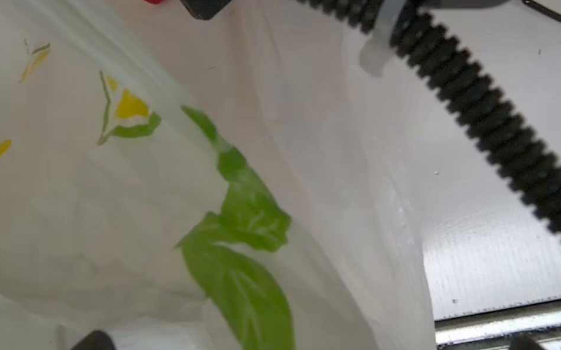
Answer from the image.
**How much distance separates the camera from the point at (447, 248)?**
About 11.5 inches.

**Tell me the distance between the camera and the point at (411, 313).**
About 12.0 inches.

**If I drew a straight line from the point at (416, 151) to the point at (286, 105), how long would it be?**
About 4.2 inches.

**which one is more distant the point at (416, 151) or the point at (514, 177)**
The point at (416, 151).

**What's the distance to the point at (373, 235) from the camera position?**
About 12.0 inches.

